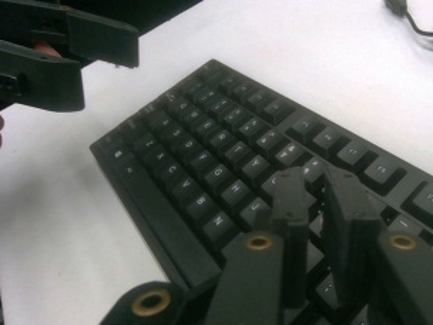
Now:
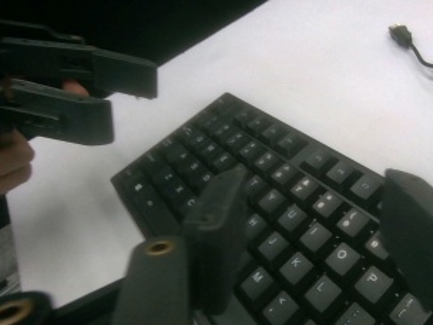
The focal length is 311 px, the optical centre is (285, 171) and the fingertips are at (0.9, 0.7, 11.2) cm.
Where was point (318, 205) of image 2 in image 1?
[303, 171]
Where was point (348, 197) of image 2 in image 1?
[334, 163]
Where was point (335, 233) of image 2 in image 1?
[320, 198]
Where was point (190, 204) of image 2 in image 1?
[171, 170]
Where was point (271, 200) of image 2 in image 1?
[254, 166]
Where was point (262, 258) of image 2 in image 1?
[244, 224]
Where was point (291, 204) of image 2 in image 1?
[275, 170]
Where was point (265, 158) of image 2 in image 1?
[250, 125]
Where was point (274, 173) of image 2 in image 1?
[259, 139]
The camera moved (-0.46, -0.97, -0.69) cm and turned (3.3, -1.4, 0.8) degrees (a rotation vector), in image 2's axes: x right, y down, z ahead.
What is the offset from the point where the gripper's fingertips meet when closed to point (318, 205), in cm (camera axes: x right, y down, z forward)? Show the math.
Same point in image 1: (303, 171)
Lens distortion: small
Without the rotation = (303, 171) rotated by (-3.3, 1.4, -0.8) degrees = (311, 189)
Parallax in y = 189 - 205 = -16 px
Pixels from centre = 189 - 171 = 18 px
Depth = (focal length * move down - pixels from centre * move ahead) / parallax = (311 * (-0.97) - 18 * (-0.69)) / (-16) = (-301.67 - (-12.42)) / (-16) = -289.25 / (-16) = 18.1 cm
Right of the camera = (x - centre x) * depth / focal length = (318 - 285) * 18.1 / 311 = 1.9 cm
Down from the camera = (y - centre y) * depth / focal length = (205 - 171) * 18.1 / 311 = 2.0 cm
Offset = (right, down, depth) - fingertips = (1.9, 2.0, 18.1) - (0.9, 0.7, 11.2) = (1.0, 1.3, 6.9) cm
Between the fingers? no
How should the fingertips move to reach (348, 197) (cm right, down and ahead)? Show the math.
Same point in image 1: (334, 163)
Lens distortion: small
Without the rotation = (334, 163) rotated by (-3.3, 1.4, -0.8) degrees = (342, 180)
Parallax in y = 180 - 197 = -17 px
Pixels from centre = 180 - 171 = 9 px
Depth = (focal length * move down - pixels from centre * move ahead) / parallax = (311 * (-0.97) - 9 * (-0.69)) / (-17) = (-301.67 - (-6.21)) / (-17) = -295.46 / (-17) = 17.4 cm
Right of the camera = (x - centre x) * depth / focal length = (348 - 285) * 17.4 / 311 = 3.5 cm
Down from the camera = (y - centre y) * depth / focal length = (197 - 171) * 17.4 / 311 = 1.5 cm
Offset = (right, down, depth) - fingertips = (3.5, 1.5, 17.4) - (0.9, 0.7, 11.2) = (2.6, 0.8, 6.2) cm
Between the fingers? no
